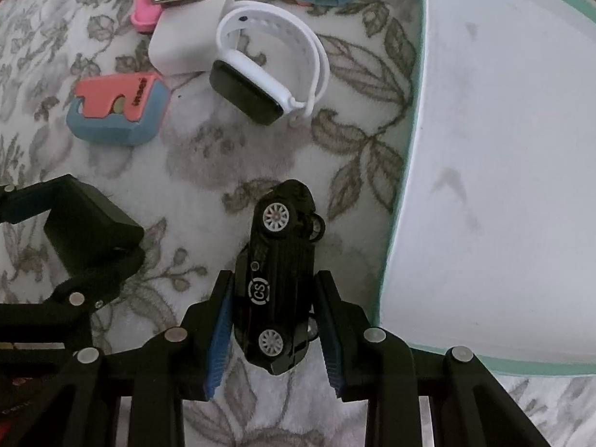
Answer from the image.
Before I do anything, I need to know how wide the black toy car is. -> I'd say 28 mm.
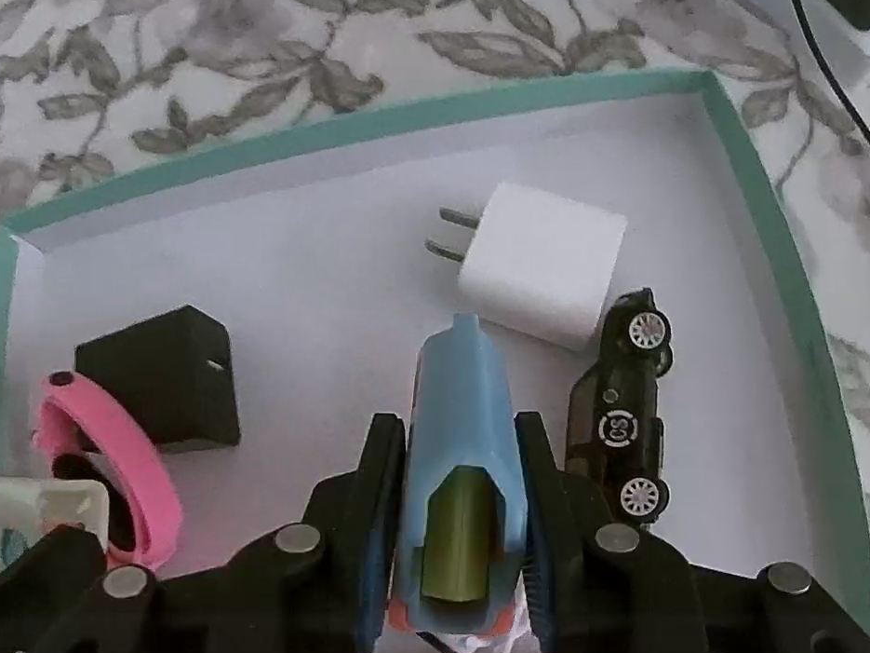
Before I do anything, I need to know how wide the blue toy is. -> I'd say 19 mm.
